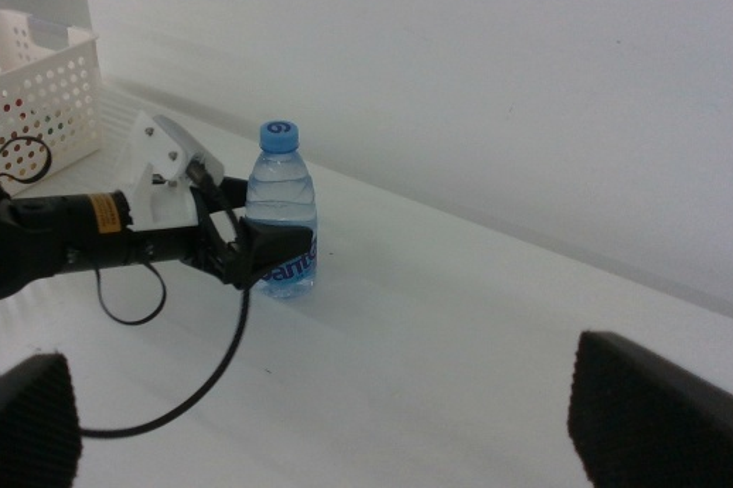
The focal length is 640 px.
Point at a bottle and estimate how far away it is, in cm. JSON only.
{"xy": [280, 184], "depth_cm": 53.6}
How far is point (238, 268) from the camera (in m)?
0.466
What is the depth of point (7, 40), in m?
0.848
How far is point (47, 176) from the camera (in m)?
0.768
